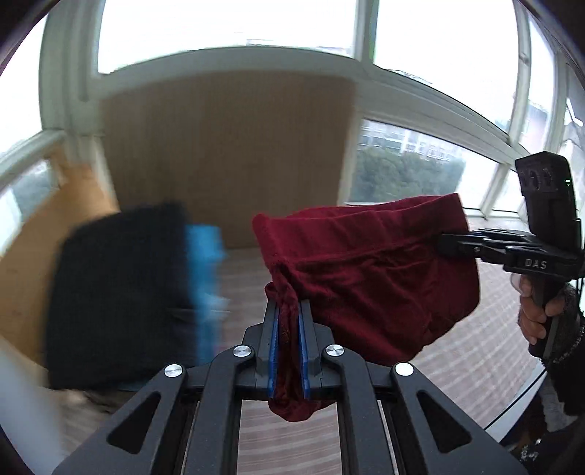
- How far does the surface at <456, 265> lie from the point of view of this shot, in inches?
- 5.9 inches
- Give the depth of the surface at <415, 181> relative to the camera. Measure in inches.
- 26.7 inches
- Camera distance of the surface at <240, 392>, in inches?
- 2.4 inches
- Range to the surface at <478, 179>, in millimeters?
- 724 millimeters
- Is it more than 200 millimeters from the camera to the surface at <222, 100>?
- yep
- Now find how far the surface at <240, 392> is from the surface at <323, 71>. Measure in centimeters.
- 48.8 centimeters
